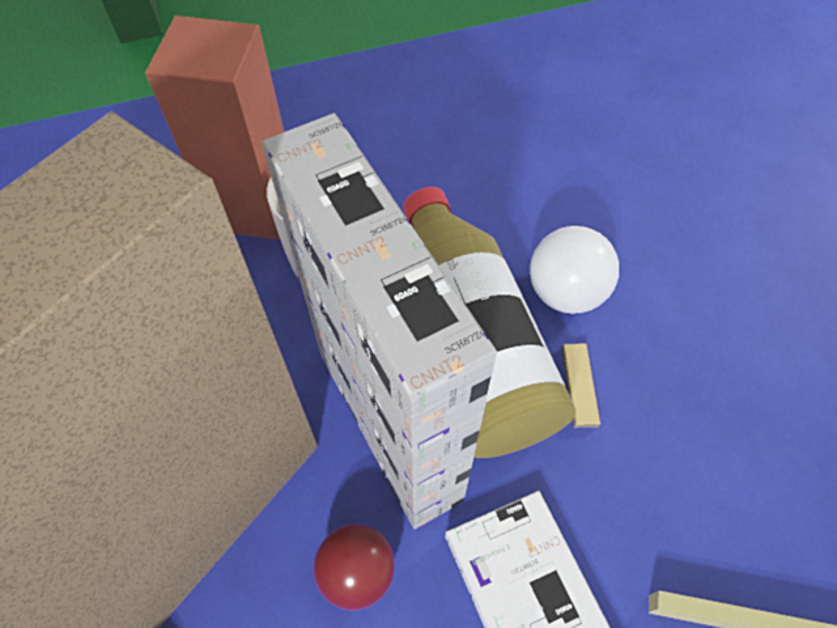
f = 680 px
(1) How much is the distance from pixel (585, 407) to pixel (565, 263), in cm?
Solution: 9.0
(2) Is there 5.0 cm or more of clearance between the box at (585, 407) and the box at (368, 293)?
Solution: Yes
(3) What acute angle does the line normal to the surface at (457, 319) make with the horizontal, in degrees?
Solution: 90
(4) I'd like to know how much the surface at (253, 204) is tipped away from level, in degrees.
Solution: 90
